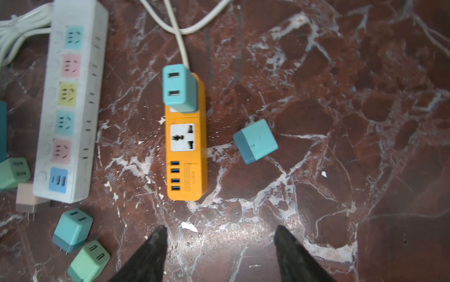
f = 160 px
**Give the horizontal offset in the image from the fingertips to the orange strip at pixel column 186, row 158.
[a] left 4.1cm [b] right 4.1cm**
[a]

**To center the teal plug at pixel column 178, row 87 on the gripper's axis, what sideways and vertical motion is required?
[a] right 4.0cm, down 6.0cm [b] right 4.0cm, up 6.0cm [c] left 4.0cm, down 6.0cm [d] left 4.0cm, up 6.0cm**
[d]

**Depth to the orange strip at pixel column 186, row 158, please.
[a] 4.5cm [b] 21.2cm [c] 45.7cm [d] 9.8cm**
[b]

**Estimate depth: the teal plug at pixel column 178, row 87.
[a] 29.1cm [b] 16.7cm [c] 88.2cm [d] 50.6cm**
[b]

